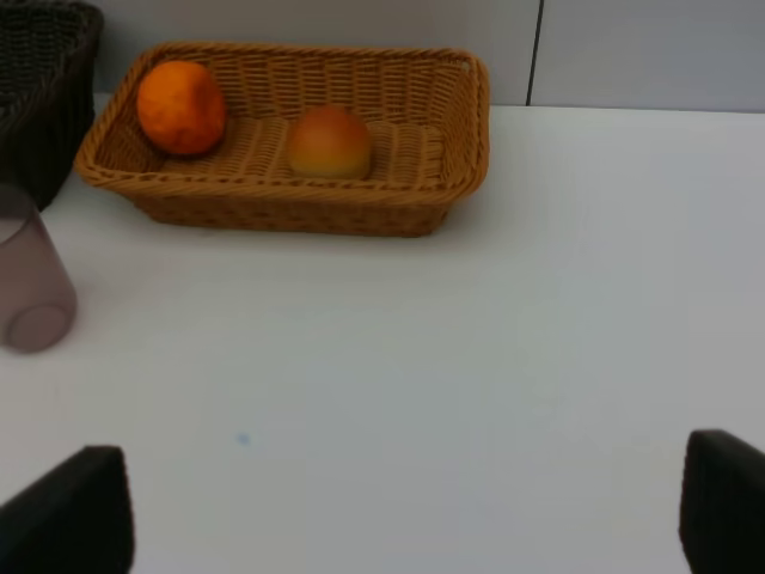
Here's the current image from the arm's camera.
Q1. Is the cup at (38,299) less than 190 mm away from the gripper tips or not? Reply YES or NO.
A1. NO.

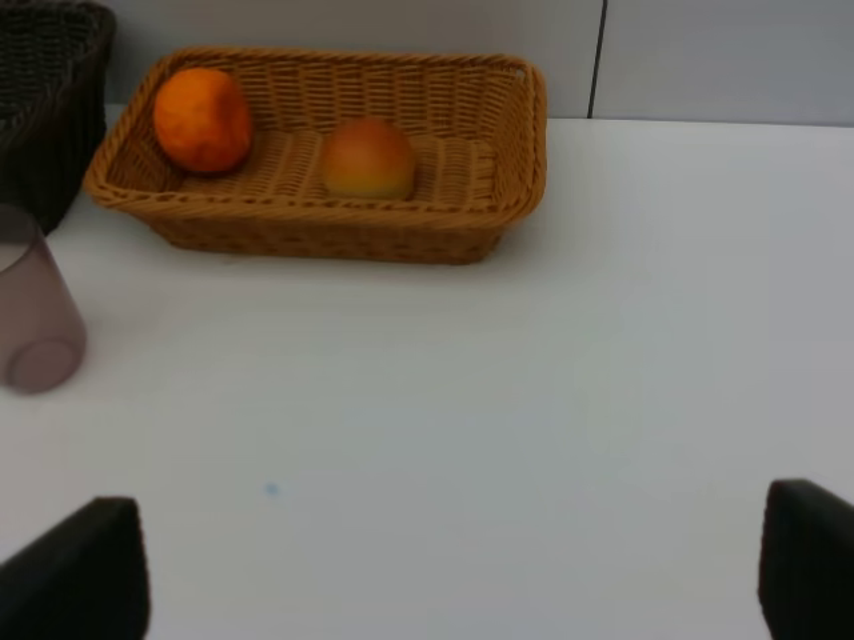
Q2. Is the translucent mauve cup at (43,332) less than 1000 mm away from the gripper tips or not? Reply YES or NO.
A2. YES.

